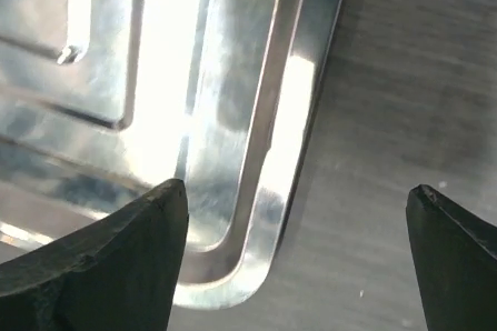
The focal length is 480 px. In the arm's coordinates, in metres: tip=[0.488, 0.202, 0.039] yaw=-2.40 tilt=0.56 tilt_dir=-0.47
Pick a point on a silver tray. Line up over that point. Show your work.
Silver tray: pixel (90, 4)
Going straight down, the gripper lands at: (310, 165)
Gap right in the image ≈ -0.077 m
Gap up in the image ≈ 0.055 m
Image right, in the arm's axes = (cos(yaw), sin(yaw)) = (cos(-2.40), sin(-2.40)) = (-0.737, -0.675)
Image up, in the arm's axes = (-sin(yaw), cos(yaw)) = (0.675, -0.737)
Move = gap right · image right + gap up · image up = -0.077 · (-0.737, -0.675) + 0.055 · (0.675, -0.737) = (0.094, 0.011) m
Goal = tip + move = (0.488, 0.202) + (0.094, 0.011) = (0.582, 0.213) m
Length of the move = √(0.094² + 0.011²) = 0.095 m
Already lined up (within 0.02 m)? 0.095 ≥ 0.02, so no
